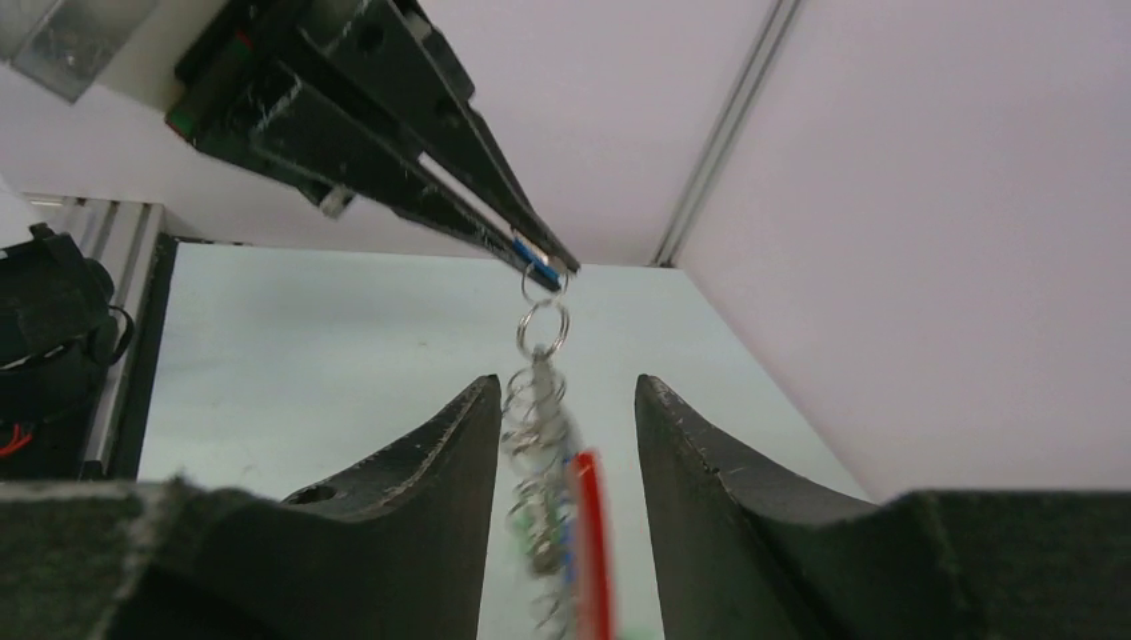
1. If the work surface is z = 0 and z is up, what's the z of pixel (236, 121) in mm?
357
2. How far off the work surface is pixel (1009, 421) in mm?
168
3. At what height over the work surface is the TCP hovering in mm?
325
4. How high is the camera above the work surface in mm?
424
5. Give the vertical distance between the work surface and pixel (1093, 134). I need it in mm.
401
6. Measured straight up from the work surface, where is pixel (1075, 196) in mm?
355
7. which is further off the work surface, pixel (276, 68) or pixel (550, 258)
pixel (276, 68)
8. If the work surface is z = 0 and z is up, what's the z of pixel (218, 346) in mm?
0
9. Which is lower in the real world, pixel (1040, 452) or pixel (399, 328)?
pixel (399, 328)
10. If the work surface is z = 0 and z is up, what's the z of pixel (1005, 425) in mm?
162
